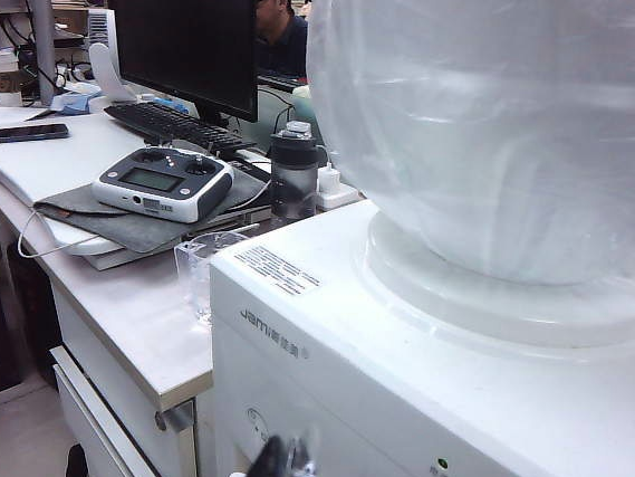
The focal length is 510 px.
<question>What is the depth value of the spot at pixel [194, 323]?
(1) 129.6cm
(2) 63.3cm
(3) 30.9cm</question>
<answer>2</answer>
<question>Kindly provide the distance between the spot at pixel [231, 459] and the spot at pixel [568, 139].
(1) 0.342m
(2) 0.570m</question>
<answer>1</answer>
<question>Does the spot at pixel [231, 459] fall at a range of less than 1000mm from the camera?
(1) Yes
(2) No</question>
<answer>1</answer>
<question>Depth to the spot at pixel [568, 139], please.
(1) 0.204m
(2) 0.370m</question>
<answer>1</answer>
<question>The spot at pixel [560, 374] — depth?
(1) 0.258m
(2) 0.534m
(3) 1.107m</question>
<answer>1</answer>
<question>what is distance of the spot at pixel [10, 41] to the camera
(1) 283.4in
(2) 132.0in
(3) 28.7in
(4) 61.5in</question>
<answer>4</answer>
